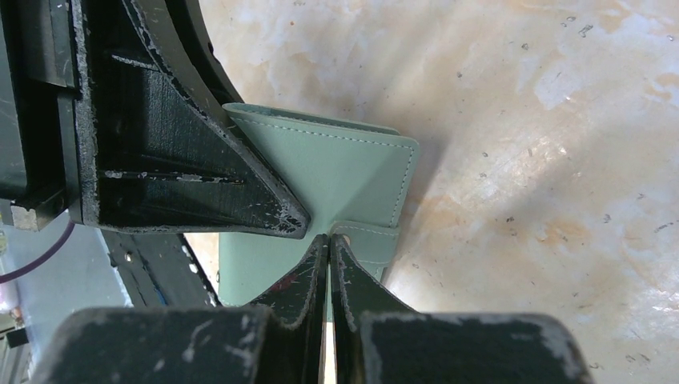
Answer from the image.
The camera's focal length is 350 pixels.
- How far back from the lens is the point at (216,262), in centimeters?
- 26.5cm.
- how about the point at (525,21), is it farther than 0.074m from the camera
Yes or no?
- Yes.
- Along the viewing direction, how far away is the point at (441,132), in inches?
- 6.1in.
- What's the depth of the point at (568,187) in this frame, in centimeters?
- 12.8cm.
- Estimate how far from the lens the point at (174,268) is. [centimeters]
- 29.7cm.
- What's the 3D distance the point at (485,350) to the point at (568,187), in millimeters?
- 121mm.
